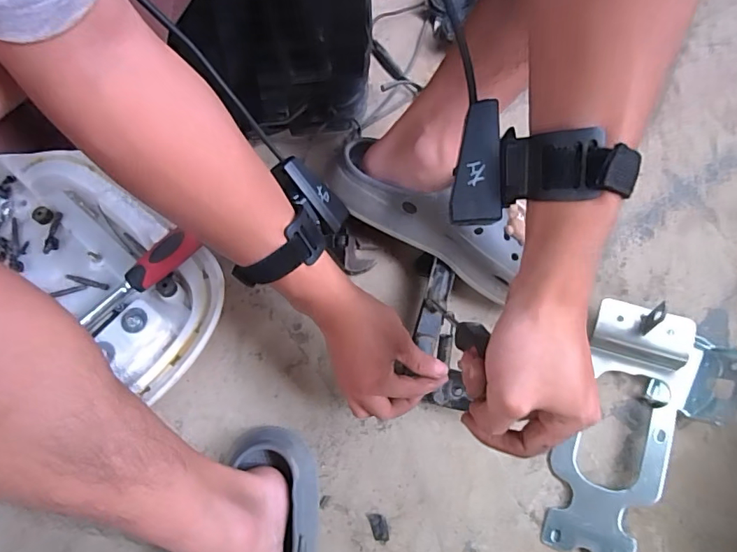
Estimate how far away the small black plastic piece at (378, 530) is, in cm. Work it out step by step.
Edges: (374, 512), (384, 544)
Real size ≈ 3.3 cm
Size in pixels = √((384 − 374)² + (544 − 512)²) = 34 px
Focal length ≈ 470 px
Distance from the camera = focal length × real size ÷ size in pixels = 470 × 3.3 ÷ 34 = 45.6 cm
